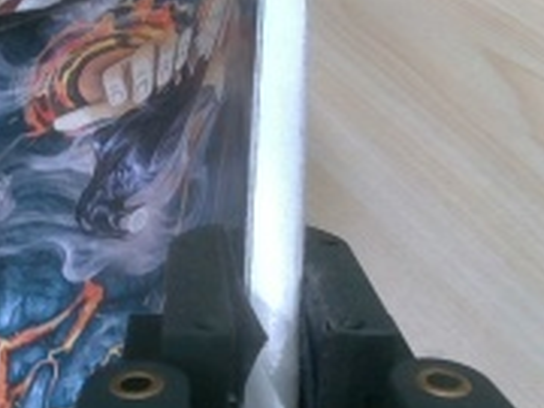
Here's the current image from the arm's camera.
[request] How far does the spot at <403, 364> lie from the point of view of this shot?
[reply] 7.3 cm
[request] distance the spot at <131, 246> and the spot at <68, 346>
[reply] 3.4 cm
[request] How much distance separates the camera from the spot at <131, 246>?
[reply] 19.1 cm
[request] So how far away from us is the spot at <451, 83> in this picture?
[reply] 22.1 cm
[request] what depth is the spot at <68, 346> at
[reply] 17.5 cm
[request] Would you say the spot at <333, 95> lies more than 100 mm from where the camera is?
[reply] yep
